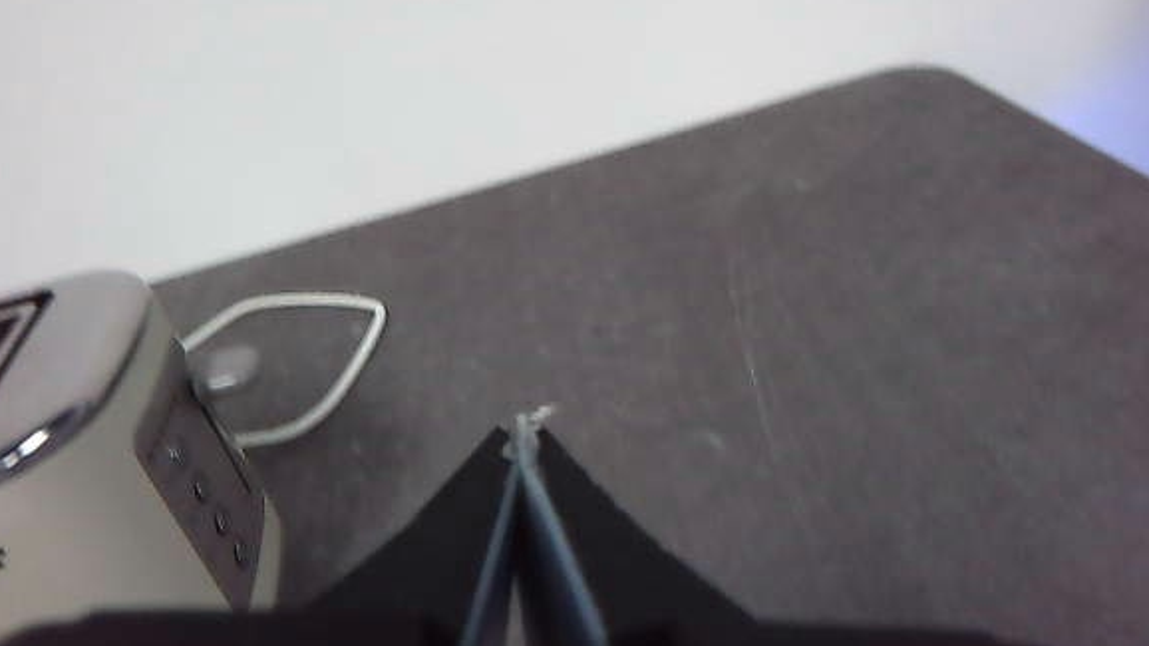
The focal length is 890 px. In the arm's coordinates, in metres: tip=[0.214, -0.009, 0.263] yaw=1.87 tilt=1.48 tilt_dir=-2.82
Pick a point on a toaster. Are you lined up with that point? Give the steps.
Toaster: at (66, 482)
Going straight down, the gripper lands: below the image
Gap right in the image ≈ -0.190 m
Gap up in the image ≈ 0.143 m
Image right, in the arm's axes = (cos(yaw), sin(yaw)) = (cos(1.87), sin(1.87)) = (-0.295, 0.956)
Image up, in the arm's axes = (-sin(yaw), cos(yaw)) = (-0.956, -0.295)
Move = gap right * image right + gap up * image up = -0.190 * (-0.295, 0.956) + 0.143 * (-0.956, -0.295) = (-0.081, -0.224) m
Target = tip + move = (0.214, -0.009) + (-0.081, -0.224) = (0.133, -0.233) m
Distance to move = sqrt((-0.081)^2 + (-0.224)^2) = 0.238 m
Lined up (within 0.02 m)? 0.238 >= 0.02, so no
